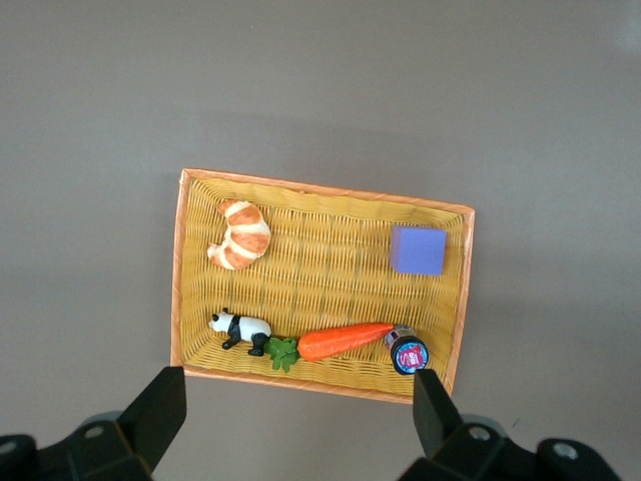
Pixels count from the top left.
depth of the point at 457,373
607 mm
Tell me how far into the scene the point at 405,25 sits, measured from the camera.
555 mm
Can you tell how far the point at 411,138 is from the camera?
572 mm
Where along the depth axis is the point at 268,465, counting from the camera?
623 mm
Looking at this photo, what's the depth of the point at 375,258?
583 mm
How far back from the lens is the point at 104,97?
565 mm
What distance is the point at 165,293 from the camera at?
594 mm
